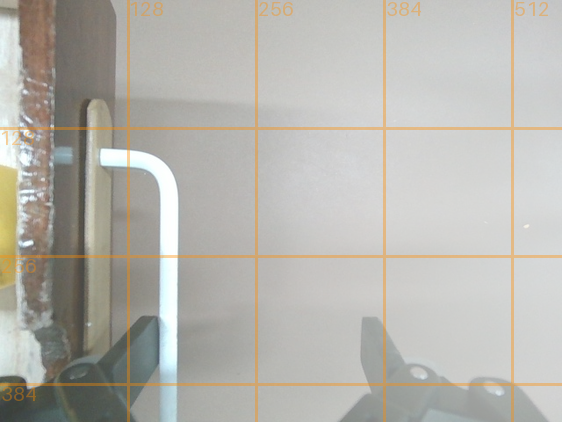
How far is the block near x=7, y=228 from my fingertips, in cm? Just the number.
11.9
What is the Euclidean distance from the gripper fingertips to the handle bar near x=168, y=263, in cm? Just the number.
6.3
